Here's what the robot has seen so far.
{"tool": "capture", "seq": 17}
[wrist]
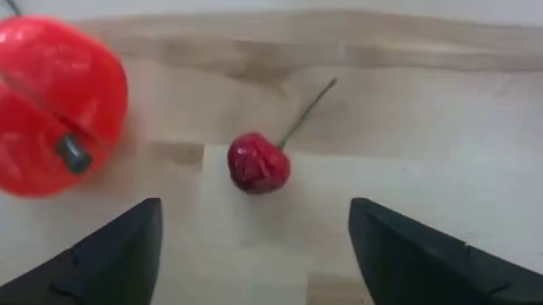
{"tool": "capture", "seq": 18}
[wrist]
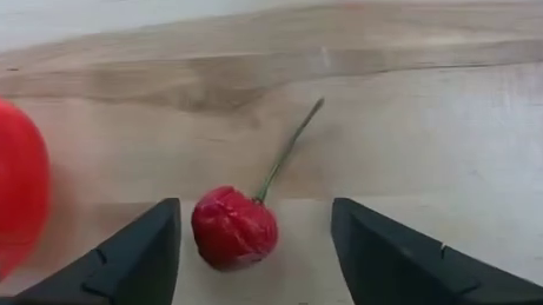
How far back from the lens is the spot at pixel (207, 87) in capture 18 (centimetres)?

I'd say 12 cm.

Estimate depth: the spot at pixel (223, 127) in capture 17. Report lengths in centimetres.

It's roughly 15 cm from the lens.

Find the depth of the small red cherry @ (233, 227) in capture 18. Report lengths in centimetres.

It's roughly 9 cm from the lens.

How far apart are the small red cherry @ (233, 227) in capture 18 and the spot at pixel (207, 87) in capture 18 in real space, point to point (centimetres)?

Around 5 cm, point to point.

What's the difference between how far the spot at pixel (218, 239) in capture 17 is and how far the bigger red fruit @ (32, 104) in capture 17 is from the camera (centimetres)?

The gap is 4 cm.

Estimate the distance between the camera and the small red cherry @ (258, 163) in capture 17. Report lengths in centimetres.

I'd say 13 cm.

